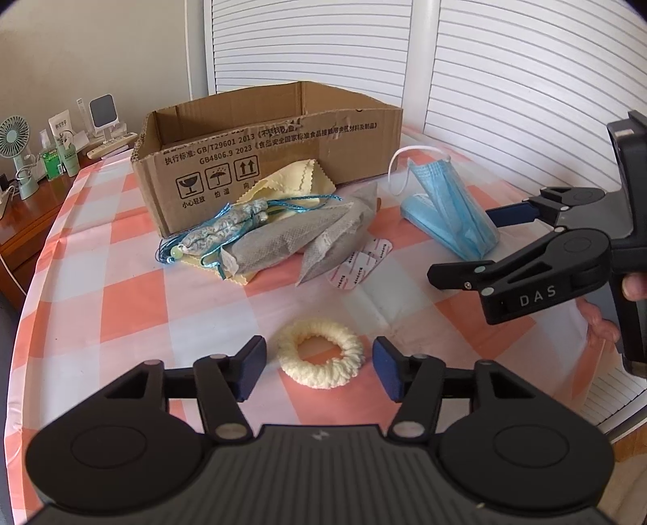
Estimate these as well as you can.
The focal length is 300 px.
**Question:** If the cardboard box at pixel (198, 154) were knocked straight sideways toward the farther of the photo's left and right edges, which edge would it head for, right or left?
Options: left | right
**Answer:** right

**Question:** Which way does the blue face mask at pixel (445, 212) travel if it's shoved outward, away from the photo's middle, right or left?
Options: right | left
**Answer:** right

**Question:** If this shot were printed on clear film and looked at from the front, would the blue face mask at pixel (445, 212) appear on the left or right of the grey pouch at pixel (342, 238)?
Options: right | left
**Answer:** right

